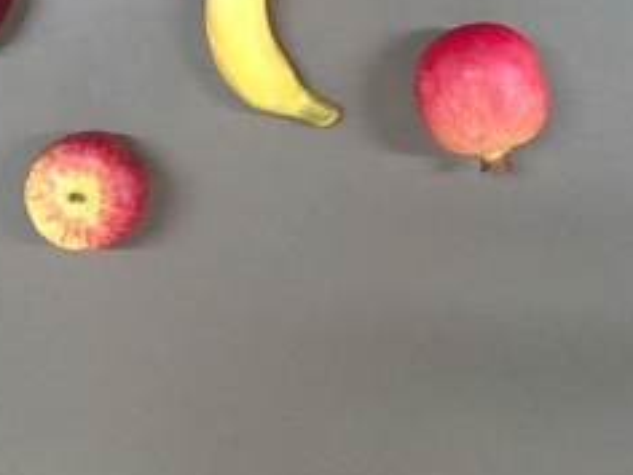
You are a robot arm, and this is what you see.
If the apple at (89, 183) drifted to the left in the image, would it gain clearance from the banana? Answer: yes
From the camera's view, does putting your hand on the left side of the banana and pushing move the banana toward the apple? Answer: no
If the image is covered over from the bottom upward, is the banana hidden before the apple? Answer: no
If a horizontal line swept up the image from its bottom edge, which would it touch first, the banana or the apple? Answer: the apple
